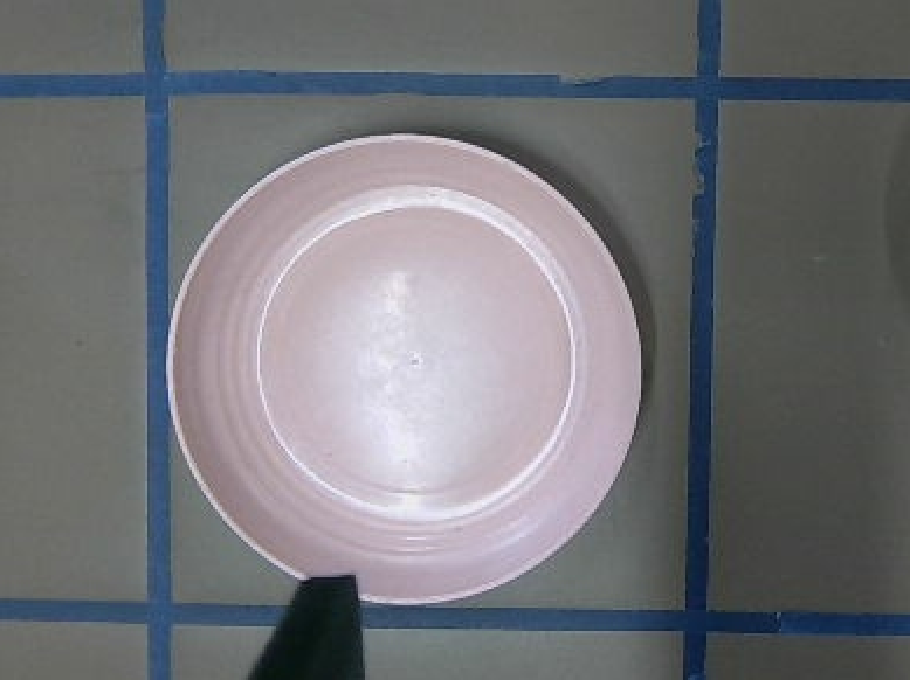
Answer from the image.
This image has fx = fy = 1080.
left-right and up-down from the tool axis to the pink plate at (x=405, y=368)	10.2 centimeters left, 5.2 centimeters down
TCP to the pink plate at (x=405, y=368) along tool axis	32.1 centimeters
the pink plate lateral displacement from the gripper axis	10.2 centimeters left
